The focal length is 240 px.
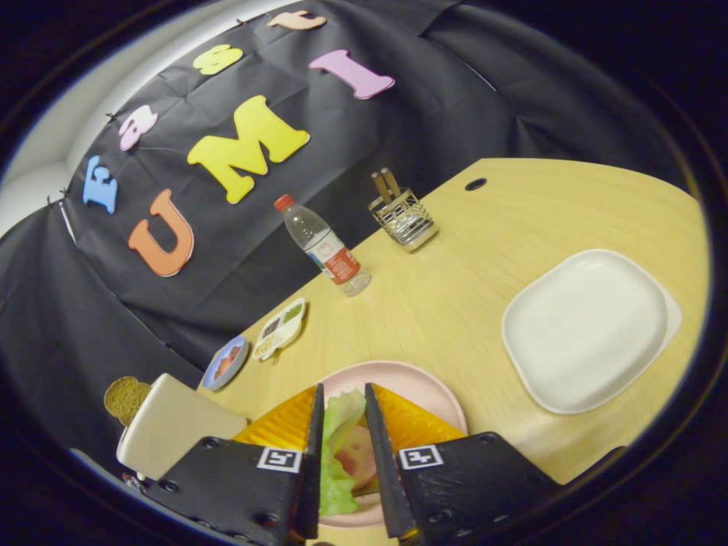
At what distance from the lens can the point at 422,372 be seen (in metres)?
0.179

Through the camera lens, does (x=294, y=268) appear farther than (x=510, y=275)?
Yes

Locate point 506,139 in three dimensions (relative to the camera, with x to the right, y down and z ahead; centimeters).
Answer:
(54.3, -57.1, 65.9)

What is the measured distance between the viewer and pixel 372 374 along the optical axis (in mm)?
226

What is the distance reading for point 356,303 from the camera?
0.423 meters

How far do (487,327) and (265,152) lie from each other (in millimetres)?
804

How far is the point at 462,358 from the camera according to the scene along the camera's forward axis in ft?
0.657

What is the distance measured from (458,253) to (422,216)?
0.375ft

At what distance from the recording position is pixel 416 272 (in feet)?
1.235

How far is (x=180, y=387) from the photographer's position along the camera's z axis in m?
0.215

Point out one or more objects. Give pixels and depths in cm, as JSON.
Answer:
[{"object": "pale wooden table", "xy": [464, 296], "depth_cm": 26.6}]

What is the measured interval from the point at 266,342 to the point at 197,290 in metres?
0.493

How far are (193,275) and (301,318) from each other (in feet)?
1.811

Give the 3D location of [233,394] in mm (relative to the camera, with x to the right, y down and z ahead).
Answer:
(-285, 311, 420)

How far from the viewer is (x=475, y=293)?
0.259 metres

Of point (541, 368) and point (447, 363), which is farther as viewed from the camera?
point (447, 363)

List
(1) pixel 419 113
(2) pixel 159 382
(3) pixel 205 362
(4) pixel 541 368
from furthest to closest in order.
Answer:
(3) pixel 205 362 > (1) pixel 419 113 > (2) pixel 159 382 > (4) pixel 541 368

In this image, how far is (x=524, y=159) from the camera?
42.7cm
